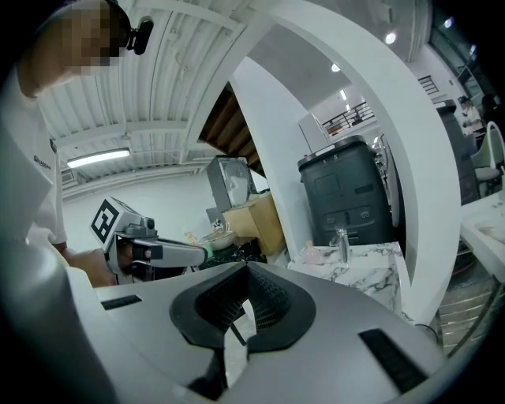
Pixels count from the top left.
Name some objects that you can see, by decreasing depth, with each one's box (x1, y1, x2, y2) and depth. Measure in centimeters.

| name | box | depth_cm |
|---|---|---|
| cardboard box | [223, 193, 285, 256] | 93.8 |
| metal bowl | [200, 231, 235, 251] | 84.4 |

